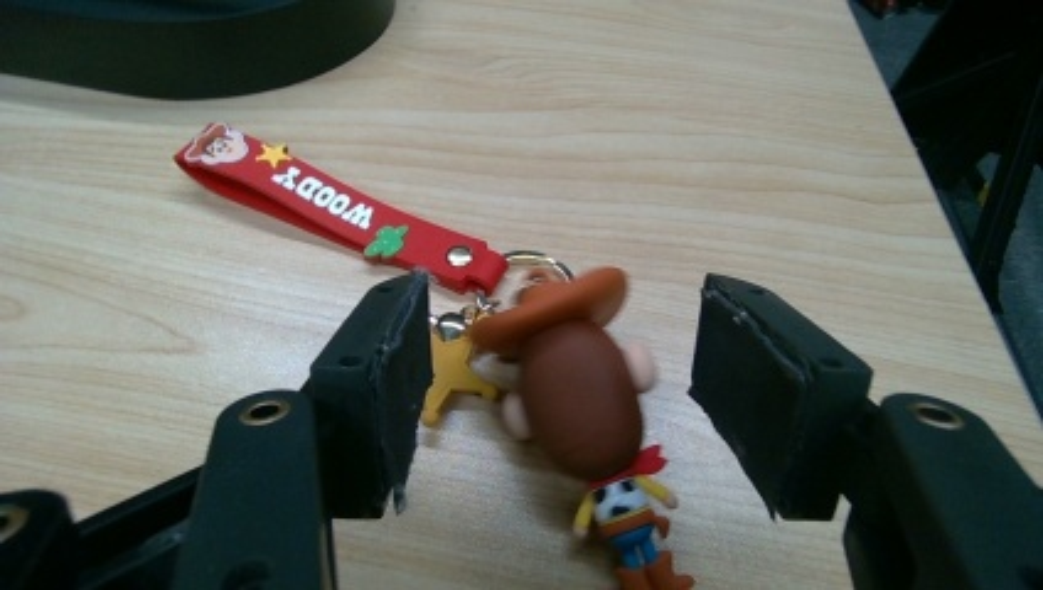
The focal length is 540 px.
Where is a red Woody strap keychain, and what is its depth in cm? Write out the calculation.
Location: (247, 168)
Endpoints: (191, 144), (501, 277)
Size in pixels = √((501 − 191)² + (277 − 144)²) = 337 px
Real size ≈ 10.5 cm
Distance from the camera = focal length × real size / size in pixels = 540 × 10.5 / 337 = 16.8 cm
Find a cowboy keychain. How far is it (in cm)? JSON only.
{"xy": [574, 382], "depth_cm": 10.4}
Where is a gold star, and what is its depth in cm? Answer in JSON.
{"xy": [276, 153], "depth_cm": 16.5}
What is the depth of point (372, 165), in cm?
18.5
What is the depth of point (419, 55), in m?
0.23
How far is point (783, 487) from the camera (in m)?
0.08
